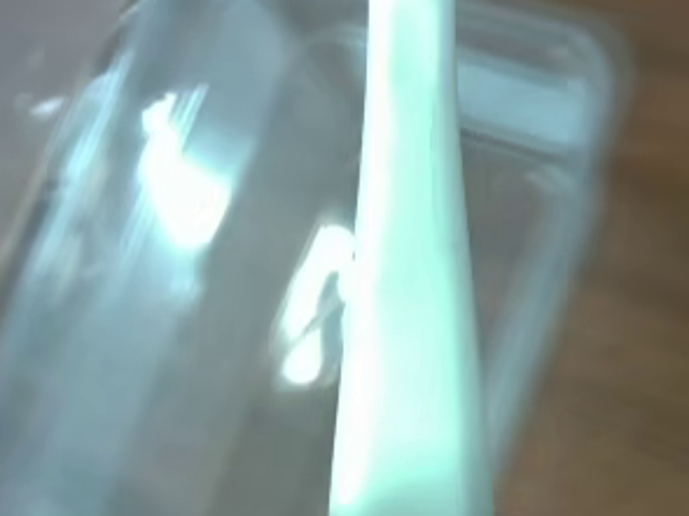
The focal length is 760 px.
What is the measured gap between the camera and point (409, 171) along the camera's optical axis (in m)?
0.103

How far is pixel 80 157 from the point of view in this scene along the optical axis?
39.5 centimetres

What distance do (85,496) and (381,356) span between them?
0.301m

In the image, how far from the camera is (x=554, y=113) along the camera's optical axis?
30.8 cm

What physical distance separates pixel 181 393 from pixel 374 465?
0.879 feet

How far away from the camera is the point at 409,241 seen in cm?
10.0

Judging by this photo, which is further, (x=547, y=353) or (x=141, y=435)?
(x=141, y=435)

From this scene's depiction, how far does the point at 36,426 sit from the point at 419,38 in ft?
1.073

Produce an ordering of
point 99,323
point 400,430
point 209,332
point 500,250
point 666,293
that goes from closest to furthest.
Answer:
point 400,430, point 666,293, point 500,250, point 209,332, point 99,323

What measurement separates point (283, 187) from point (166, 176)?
2.48 inches

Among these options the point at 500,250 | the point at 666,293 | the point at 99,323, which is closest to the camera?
the point at 666,293

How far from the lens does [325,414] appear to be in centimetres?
31.6

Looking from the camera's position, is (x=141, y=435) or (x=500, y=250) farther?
(x=141, y=435)

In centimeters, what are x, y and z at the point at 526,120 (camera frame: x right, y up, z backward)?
(7.6, 5.7, -31.0)

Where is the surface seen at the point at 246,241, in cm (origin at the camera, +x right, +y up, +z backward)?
(-4.3, 0.7, -34.9)

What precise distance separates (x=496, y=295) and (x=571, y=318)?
3.1cm

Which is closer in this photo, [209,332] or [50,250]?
[209,332]

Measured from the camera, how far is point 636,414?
274 mm

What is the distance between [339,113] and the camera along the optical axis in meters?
0.345

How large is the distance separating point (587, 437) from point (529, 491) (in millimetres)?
30

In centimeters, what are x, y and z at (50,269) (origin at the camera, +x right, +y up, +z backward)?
(-14.4, -0.6, -38.8)

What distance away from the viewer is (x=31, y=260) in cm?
39.3

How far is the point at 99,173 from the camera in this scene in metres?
0.388
